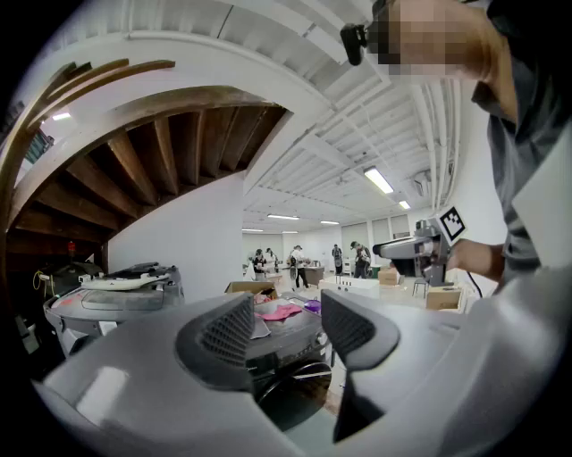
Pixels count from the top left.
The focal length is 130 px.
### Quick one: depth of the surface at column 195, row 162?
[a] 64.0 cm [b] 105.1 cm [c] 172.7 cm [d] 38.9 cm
b

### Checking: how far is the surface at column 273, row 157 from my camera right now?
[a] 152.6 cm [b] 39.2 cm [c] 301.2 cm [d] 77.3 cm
a

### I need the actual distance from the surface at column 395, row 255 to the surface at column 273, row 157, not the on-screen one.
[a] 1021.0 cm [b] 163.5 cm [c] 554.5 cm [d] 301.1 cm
b

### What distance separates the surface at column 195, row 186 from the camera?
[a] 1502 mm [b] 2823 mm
a

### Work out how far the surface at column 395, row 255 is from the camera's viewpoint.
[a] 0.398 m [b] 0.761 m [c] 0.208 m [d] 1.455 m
c

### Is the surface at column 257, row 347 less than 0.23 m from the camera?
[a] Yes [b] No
b

